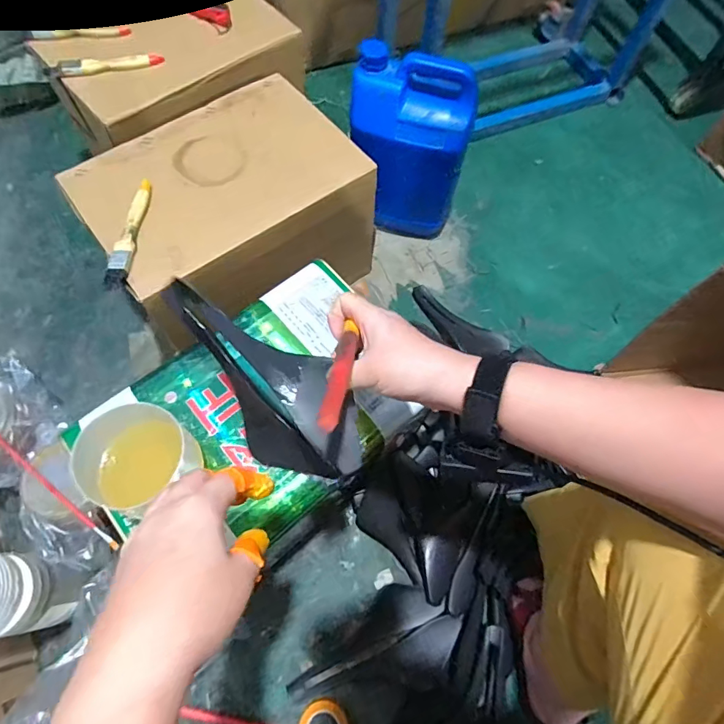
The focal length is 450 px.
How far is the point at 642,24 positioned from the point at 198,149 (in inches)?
37.67

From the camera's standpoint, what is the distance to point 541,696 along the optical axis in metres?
0.546

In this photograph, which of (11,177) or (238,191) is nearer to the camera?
(238,191)

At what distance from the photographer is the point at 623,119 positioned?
1034 mm

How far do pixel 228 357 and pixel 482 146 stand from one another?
0.763m

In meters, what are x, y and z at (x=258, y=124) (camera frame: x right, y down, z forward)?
(-0.144, -0.331, 0.627)

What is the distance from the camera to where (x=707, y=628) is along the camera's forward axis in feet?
0.963

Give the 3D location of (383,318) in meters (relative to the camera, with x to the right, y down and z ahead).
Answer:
(0.016, -0.034, 0.351)

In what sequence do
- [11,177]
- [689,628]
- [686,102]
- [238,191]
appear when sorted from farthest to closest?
[686,102]
[11,177]
[238,191]
[689,628]

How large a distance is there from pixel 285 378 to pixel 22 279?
69.1 centimetres

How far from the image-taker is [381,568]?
0.638 metres

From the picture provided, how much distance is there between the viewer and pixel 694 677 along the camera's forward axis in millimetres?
299

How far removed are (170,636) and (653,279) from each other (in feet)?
3.141

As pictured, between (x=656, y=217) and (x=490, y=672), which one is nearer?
(x=490, y=672)

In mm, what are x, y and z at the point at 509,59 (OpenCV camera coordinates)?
(365, -748, 1113)

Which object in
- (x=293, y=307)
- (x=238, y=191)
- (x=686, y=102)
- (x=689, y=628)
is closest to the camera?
(x=689, y=628)

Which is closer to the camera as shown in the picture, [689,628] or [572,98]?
[689,628]

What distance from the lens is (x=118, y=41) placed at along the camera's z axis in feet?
2.233

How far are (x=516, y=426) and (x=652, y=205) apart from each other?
0.891 m

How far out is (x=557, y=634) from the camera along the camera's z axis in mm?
471

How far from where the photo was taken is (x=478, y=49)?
1.134m

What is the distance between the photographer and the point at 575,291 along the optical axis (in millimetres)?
847

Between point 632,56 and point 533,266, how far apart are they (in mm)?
562
